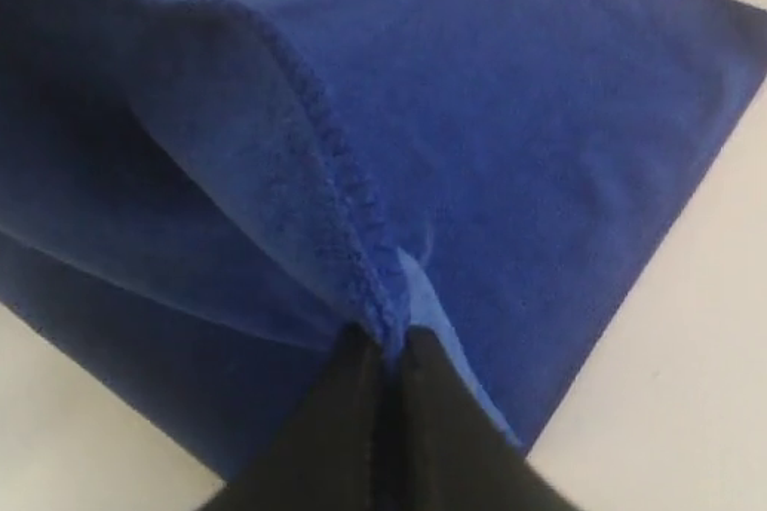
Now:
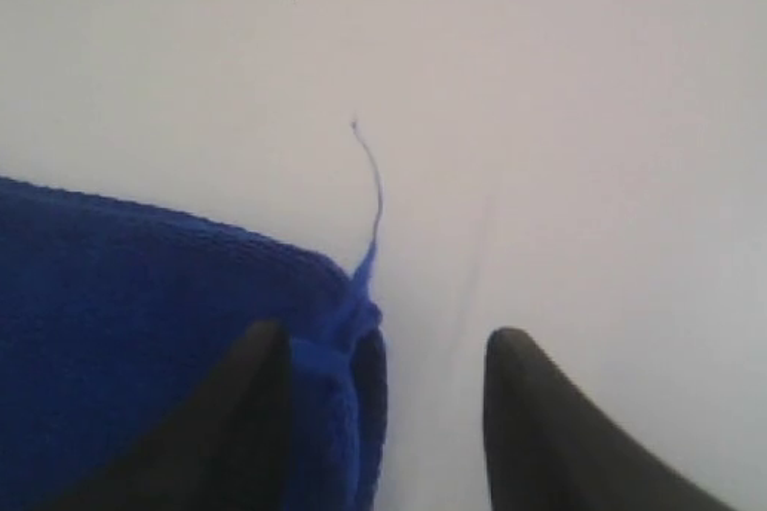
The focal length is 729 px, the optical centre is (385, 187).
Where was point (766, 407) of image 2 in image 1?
out of view
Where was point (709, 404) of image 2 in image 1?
out of view
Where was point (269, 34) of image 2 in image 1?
out of view
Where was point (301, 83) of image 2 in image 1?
out of view
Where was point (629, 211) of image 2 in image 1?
out of view
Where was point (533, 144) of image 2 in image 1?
out of view
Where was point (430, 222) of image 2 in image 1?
out of view
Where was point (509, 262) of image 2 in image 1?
out of view
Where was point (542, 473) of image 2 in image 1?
on the gripper
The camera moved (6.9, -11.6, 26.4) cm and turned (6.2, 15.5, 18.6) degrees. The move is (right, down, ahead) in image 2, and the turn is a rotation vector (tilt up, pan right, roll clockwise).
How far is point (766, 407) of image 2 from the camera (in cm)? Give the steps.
Same point in image 1: out of view, so can't triangulate
Depth ≈ 16.0 cm
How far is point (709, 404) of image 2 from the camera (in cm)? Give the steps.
Same point in image 1: out of view, so can't triangulate
Depth ≈ 16.1 cm
